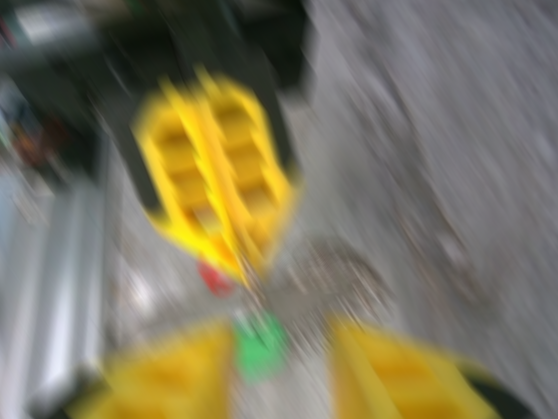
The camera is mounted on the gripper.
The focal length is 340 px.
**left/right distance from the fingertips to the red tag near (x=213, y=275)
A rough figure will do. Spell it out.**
Six centimetres left

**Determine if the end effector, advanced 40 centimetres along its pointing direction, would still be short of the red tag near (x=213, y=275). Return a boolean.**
False

